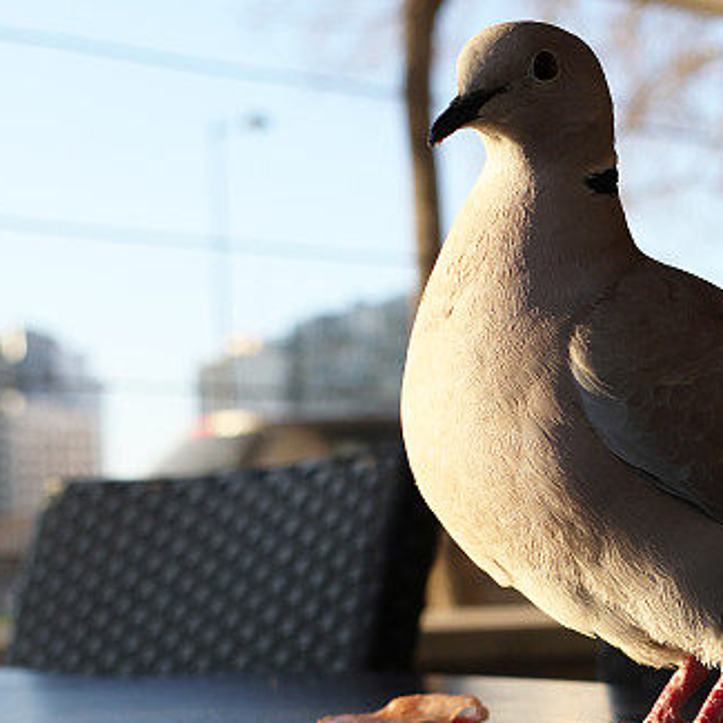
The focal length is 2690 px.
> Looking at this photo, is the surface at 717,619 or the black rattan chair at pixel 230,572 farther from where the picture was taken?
the black rattan chair at pixel 230,572
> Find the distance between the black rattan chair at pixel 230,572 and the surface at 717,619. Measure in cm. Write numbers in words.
one hundred thirty centimetres
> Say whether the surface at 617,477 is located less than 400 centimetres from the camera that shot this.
yes
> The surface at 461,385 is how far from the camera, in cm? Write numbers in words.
one hundred sixty-eight centimetres
